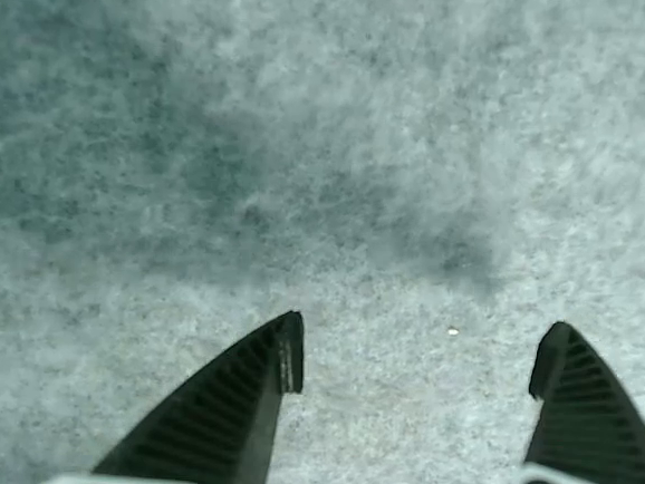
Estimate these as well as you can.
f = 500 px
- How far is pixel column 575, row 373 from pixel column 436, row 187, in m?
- 0.051 metres
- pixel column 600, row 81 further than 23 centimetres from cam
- no
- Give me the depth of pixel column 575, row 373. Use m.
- 0.099 metres
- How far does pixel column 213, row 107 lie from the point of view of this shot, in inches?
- 4.5 inches
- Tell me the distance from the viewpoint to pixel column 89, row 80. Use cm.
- 11.2 centimetres
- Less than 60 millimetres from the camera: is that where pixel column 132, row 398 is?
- no
